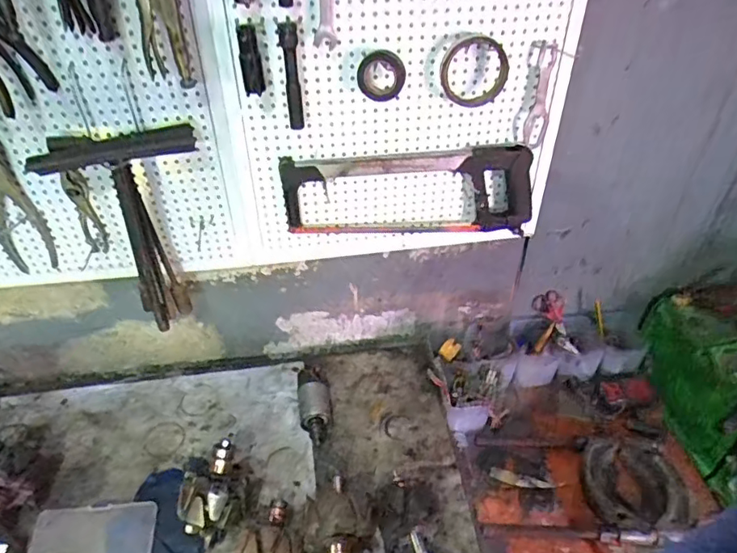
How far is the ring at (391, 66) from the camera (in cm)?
74.9
